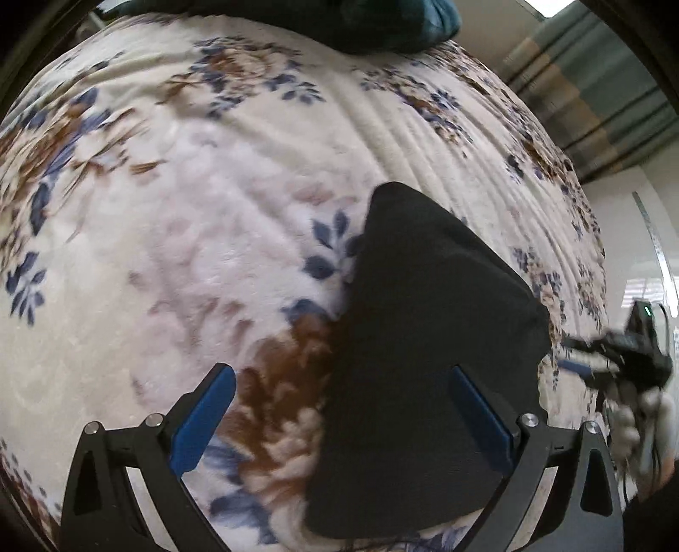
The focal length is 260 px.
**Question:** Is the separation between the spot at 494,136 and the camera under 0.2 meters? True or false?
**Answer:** False

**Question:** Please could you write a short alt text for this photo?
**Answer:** A gripper with blue-padded fingers reaches over a folded black garment on a floral-patterned bed cover.

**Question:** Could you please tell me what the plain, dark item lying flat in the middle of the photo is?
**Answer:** It looks like a black folded garment.

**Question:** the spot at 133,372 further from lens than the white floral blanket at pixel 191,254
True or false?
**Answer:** False

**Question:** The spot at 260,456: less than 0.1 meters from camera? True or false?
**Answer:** False

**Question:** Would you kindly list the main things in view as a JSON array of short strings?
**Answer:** ["floral bedding", "black folded cloth item", "gripper fingers with blue pads", "dark teal fabric", "plaid curtain", "second gripper", "gloved hand"]

